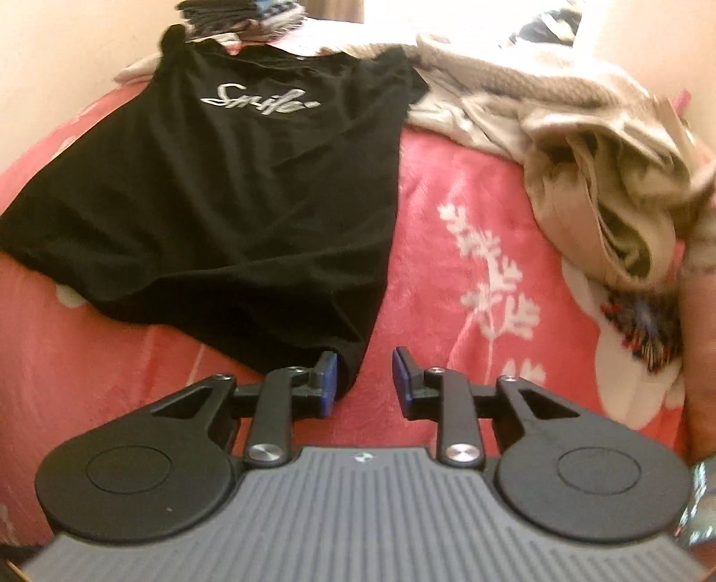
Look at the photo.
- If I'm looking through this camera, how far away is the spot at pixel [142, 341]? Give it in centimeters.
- 18.0 cm
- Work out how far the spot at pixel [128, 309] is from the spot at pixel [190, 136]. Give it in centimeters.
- 23.9 cm
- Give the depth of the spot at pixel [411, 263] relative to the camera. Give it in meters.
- 0.235 m
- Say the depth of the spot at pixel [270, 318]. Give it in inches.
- 7.6 in
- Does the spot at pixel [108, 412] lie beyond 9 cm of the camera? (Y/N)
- Y
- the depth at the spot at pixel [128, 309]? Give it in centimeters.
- 18.4 cm
